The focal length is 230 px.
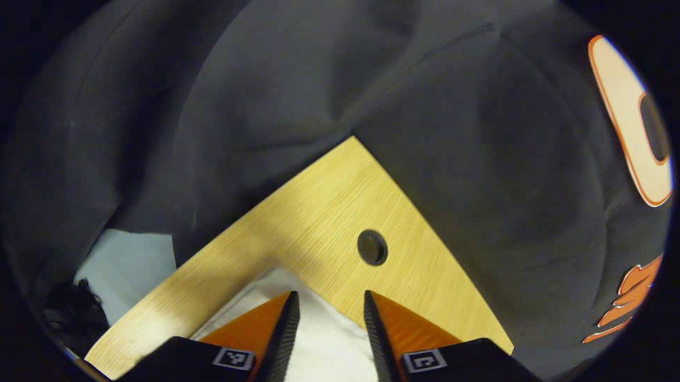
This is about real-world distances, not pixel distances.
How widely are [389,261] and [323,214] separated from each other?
0.411 feet

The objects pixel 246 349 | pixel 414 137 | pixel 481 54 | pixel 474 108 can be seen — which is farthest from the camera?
pixel 414 137

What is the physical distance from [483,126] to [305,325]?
13.59 inches

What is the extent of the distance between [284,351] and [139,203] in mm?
608

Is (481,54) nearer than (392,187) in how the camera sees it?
Yes

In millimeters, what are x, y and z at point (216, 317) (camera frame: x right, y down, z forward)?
(-107, 125, 145)

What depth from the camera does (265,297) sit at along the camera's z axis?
179 millimetres

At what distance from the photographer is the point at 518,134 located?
22.1 cm

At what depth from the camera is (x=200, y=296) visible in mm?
150

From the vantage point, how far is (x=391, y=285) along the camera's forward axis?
28.3 cm

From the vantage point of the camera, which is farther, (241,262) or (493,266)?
(493,266)

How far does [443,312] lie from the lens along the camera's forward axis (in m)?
0.319

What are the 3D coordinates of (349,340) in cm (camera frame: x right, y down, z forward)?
(1.2, 18.5, 19.6)

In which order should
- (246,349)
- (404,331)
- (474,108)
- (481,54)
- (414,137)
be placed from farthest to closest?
(414,137), (474,108), (481,54), (404,331), (246,349)

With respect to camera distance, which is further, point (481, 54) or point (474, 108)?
point (474, 108)

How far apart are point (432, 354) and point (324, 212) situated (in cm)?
23.0

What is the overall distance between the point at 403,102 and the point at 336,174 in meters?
0.155

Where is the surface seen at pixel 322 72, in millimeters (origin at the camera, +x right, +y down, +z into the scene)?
(-19, -152, 222)

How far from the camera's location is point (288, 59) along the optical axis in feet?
0.653

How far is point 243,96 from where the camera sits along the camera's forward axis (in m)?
0.224

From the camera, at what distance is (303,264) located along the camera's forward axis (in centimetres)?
22.8

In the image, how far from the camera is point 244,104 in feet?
0.766

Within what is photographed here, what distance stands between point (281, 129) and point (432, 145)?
8.67 inches
